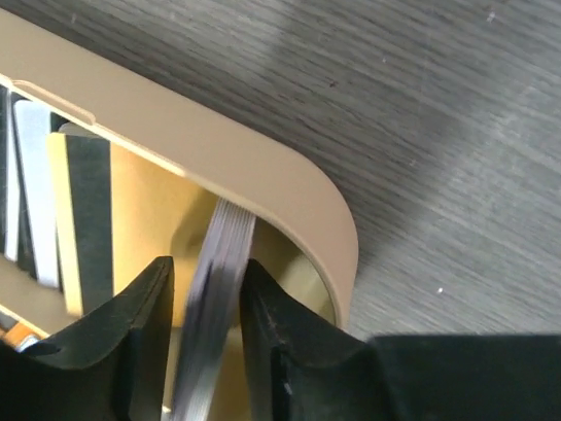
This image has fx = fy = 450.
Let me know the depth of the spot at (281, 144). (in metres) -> 0.142 metres
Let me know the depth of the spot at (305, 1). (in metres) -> 0.120 metres
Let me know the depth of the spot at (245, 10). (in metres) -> 0.125 metres
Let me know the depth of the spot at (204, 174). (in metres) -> 0.105 metres
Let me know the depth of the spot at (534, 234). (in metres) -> 0.136 metres
